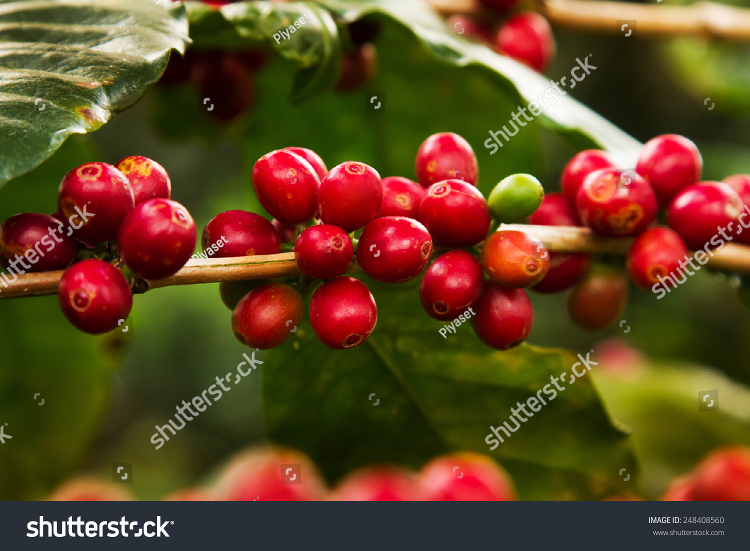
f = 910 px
Point (661, 257) and the pinkish coffee cherry seen at (616, 202) sit about 1.5 cm from each other.
The segment joining the green coffee cherry seen at (515, 198) and point (294, 187) has a length of 4.2 cm.
In camera coordinates, the green coffee cherry seen at (515, 198) has a depth of 17.4 cm.
Of the pinkish coffee cherry seen at (616, 202) and point (86, 110), the shallower in depth is point (86, 110).
Relative to the camera, point (661, 257) sits at a depth of 19.2 cm.
